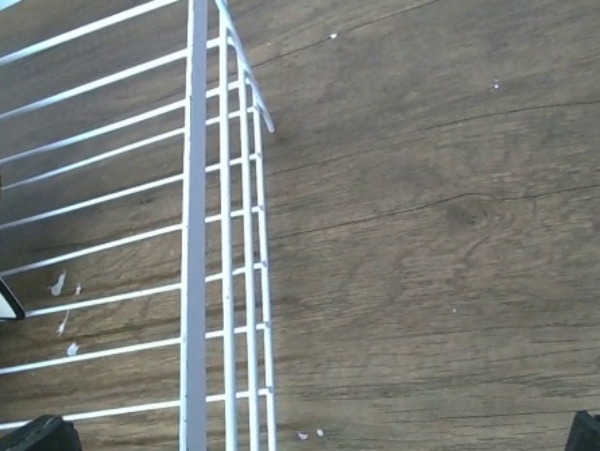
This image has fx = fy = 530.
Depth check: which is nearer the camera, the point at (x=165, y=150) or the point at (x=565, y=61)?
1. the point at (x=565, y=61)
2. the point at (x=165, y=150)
1.
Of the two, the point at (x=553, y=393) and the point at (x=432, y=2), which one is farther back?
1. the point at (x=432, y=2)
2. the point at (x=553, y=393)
1.
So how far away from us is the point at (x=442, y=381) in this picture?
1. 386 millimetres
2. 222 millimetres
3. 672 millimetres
2.
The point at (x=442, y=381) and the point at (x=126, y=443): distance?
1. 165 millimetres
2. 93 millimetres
1.
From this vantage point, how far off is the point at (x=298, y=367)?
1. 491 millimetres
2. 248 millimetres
2.
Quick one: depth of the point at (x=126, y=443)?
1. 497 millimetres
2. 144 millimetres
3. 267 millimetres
3.
